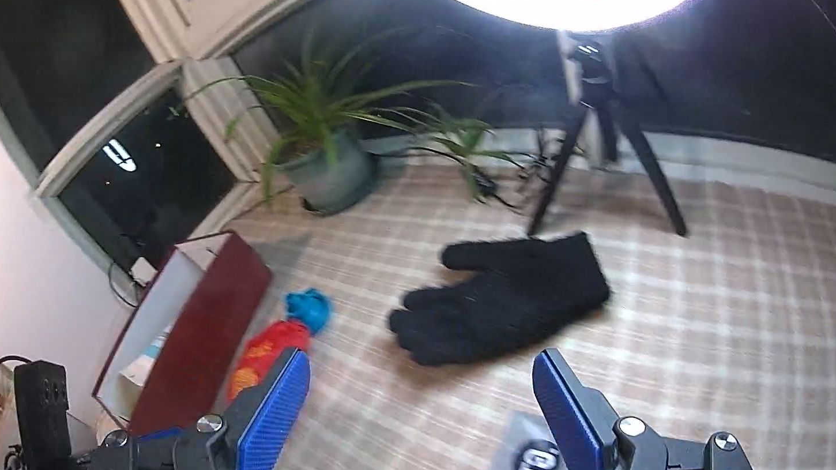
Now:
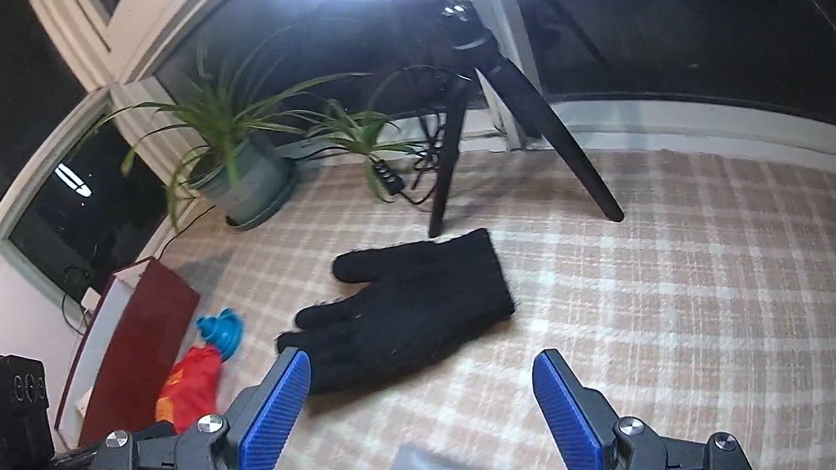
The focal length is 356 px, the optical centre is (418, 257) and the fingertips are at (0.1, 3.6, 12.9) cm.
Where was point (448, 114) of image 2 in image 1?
[568, 133]
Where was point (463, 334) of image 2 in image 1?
[565, 318]
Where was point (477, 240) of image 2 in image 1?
[578, 242]
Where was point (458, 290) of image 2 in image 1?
[562, 281]
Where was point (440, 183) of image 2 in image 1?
[547, 191]
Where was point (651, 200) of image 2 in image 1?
[708, 222]
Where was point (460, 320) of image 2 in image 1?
[564, 306]
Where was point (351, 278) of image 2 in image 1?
[461, 266]
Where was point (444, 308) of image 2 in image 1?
[550, 295]
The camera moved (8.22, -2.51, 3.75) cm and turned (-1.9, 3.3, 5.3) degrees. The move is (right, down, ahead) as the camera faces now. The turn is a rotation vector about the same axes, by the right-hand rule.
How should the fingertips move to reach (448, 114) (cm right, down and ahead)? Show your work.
Same point in image 1: (568, 133)
Lens distortion: too large to triangulate
Depth by eye ≈ 24.7 cm
Right of the camera ≈ 2.2 cm
Down from the camera ≈ -10.5 cm
Offset = (right, down, depth) − fingertips = (2.2, -10.5, 24.7) − (0.1, 3.6, 12.9) = (2.1, -14.1, 11.8) cm
Would the fingertips close on that exact spot? no
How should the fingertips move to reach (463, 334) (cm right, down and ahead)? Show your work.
Same point in image 1: (565, 318)
Lens distortion: too large to triangulate
Depth by eye ≈ 25.0 cm
Right of the camera = (x − centre x) × depth / focal length = (463 − 418) × 25.0 / 356 = 3.2 cm
Down from the camera = (y − centre y) × depth / focal length = (334 − 257) × 25.0 / 356 = 5.4 cm
Offset = (right, down, depth) − fingertips = (3.2, 5.4, 25.0) − (0.1, 3.6, 12.9) = (3.1, 1.8, 12.1) cm
Would the fingertips close on that exact spot? no
